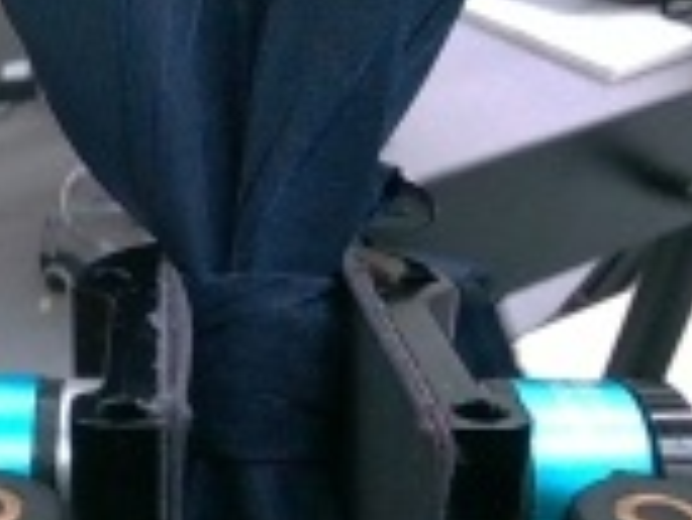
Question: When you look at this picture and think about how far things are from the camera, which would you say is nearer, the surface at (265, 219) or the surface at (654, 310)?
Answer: the surface at (265, 219)

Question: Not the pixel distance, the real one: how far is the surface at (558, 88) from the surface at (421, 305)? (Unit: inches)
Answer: around 88.7 inches

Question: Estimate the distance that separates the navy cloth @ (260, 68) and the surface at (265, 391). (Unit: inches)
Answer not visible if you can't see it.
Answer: around 1.0 inches

